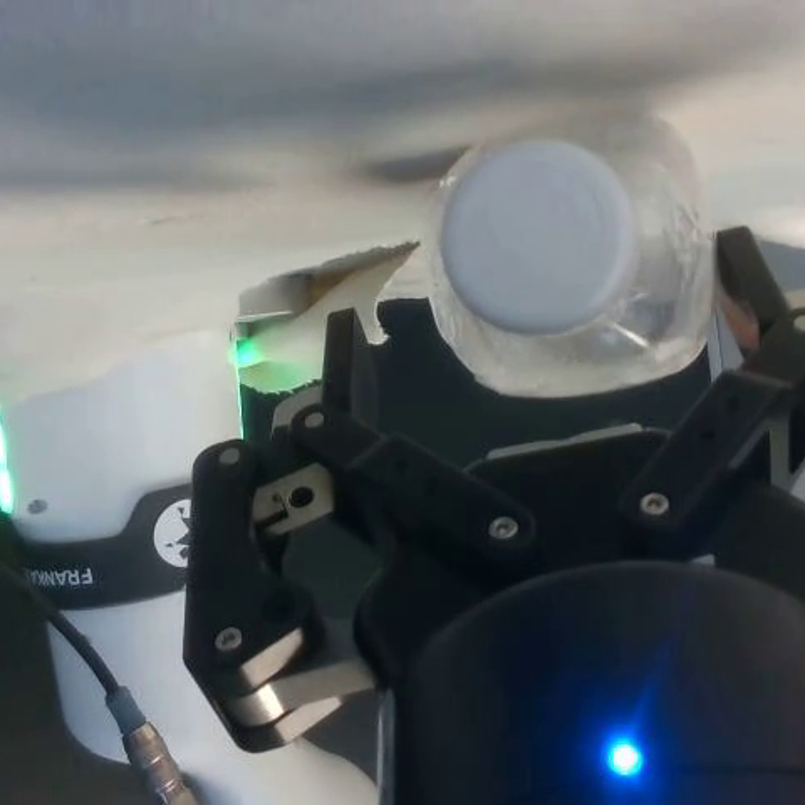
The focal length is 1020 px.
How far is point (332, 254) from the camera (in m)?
0.436
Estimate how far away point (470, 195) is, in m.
0.168
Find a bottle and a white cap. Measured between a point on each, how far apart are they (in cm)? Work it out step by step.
Bottle: pixel (571, 260), depth ~ 16.5 cm
White cap: pixel (537, 242), depth ~ 16.6 cm
Difference across the image ~ 0.6 cm
Depth difference = 16.6 - 16.5 = 0.1 cm
Straight-line distance = sqrt(difference across the image**2 + depth difference**2) = sqrt(0.6**2 + 0.1**2) = 0.6 cm
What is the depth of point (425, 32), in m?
0.145
